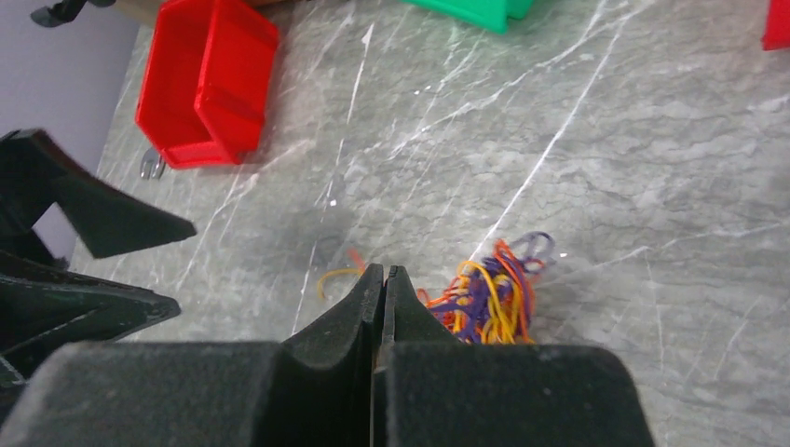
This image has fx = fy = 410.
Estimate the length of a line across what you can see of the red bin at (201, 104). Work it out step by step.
Real size ≈ 13.4 cm
Opposite edges: (145, 73), (266, 94)
Size in the image = sqrt((266 - 145)^2 + (94 - 73)^2) = 123 px
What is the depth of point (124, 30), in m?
0.677
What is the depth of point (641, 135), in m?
0.248
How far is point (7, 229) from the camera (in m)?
0.246
